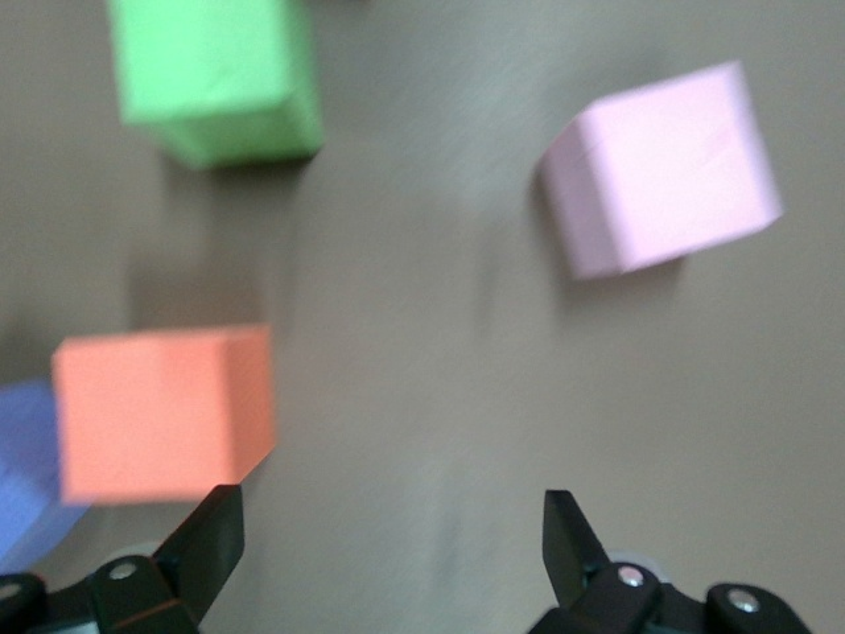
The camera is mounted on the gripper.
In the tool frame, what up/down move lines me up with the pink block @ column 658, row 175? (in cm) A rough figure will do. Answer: Up: 12 cm.
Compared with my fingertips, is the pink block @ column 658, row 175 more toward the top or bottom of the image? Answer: Top.
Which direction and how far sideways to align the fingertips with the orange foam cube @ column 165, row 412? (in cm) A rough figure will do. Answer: Left: 9 cm.
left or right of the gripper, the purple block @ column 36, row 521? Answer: Left.
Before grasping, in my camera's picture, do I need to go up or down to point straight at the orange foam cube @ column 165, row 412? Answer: Up.
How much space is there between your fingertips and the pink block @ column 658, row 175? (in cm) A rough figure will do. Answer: Approximately 16 cm.
